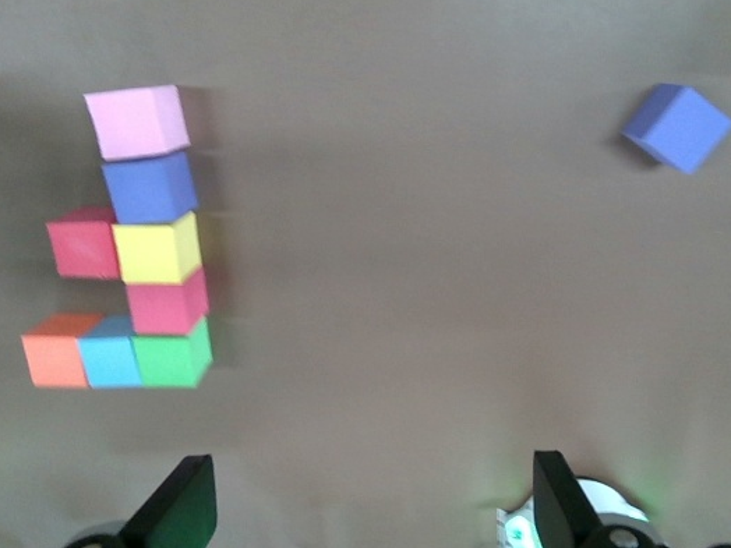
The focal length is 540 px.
Operator: In 'from the camera, the pink block near (138,123) is on the ___ of the purple block near (678,127)', which option is incorrect, right or left?
Robot: Right.
Operator: Scanning the photo from left to right, which object comes up first: the purple block near (678,127) or the yellow block near (158,253)?
Robot: The yellow block.
